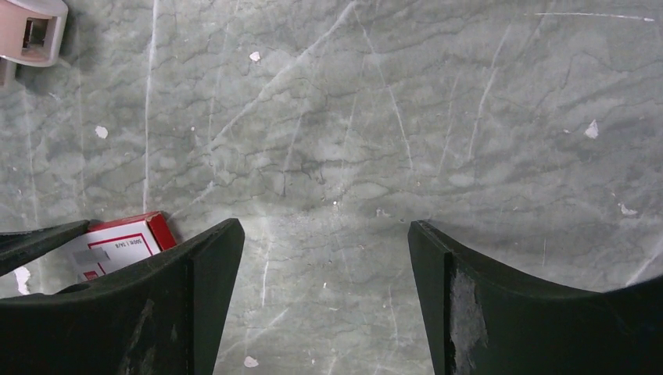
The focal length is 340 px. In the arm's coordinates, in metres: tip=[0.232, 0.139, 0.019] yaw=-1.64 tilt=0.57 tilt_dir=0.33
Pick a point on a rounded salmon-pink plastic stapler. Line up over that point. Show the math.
Rounded salmon-pink plastic stapler: pixel (33, 19)
Where the gripper would land: (332, 215)
Gap right in the image ≈ -0.121 m
Gap up in the image ≈ 0.086 m
Image right, in the arm's axes = (cos(yaw), sin(yaw)) = (cos(-1.64), sin(-1.64)) = (-0.069, -0.998)
Image up, in the arm's axes = (-sin(yaw), cos(yaw)) = (0.998, -0.069)
Move = gap right × image right + gap up × image up = -0.121 × (-0.069, -0.998) + 0.086 × (0.998, -0.069) = (0.094, 0.115) m
Goal = tip + move = (0.232, 0.139) + (0.094, 0.115) = (0.326, 0.254) m
Distance to move = √(0.094² + 0.115²) = 0.149 m
Lined up before the move (within 0.02 m)? 0.149 ≥ 0.02, so no
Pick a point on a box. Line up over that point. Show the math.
Box: pixel (120, 241)
Where the gripper would land: (332, 215)
Gap right in the image ≈ -0.118 m
Gap up in the image ≈ -0.024 m
Image right, in the arm's axes = (cos(yaw), sin(yaw)) = (cos(-1.64), sin(-1.64)) = (-0.069, -0.998)
Image up, in the arm's axes = (-sin(yaw), cos(yaw)) = (0.998, -0.069)
Move = gap right × image right + gap up × image up = -0.118 × (-0.069, -0.998) + (-0.024) × (0.998, -0.069) = (-0.016, 0.119) m
Goal = tip + move = (0.232, 0.139) + (-0.016, 0.119) = (0.216, 0.258) m
Distance to move = √((-0.016)² + 0.119²) = 0.120 m
Lined up before the move (within 0.02 m)? 0.120 ≥ 0.02, so no
